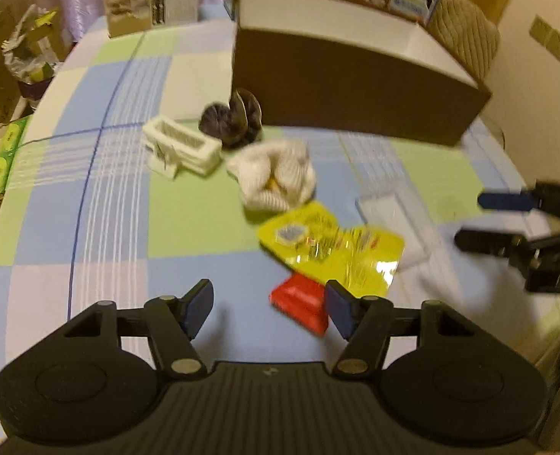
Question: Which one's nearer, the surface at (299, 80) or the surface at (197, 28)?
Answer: The surface at (299, 80)

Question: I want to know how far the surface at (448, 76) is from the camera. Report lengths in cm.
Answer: 25.5 cm

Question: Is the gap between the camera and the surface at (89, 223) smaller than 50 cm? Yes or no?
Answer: Yes

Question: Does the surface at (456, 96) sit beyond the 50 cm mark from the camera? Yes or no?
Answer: No

